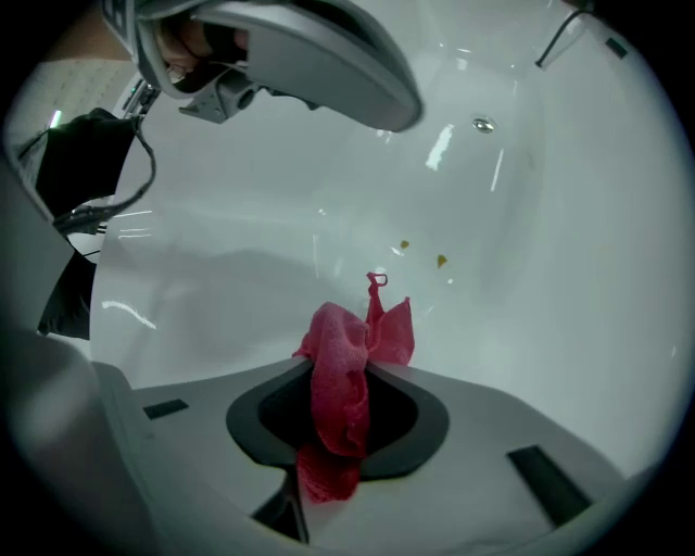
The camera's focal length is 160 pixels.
* **3D distance between point (364, 180) and point (293, 164) (centimetres):** 18
* **straight-line distance point (270, 226) to point (482, 302) (centimetres):** 48
* **farther from viewpoint point (481, 303) vs point (364, 180):** point (364, 180)
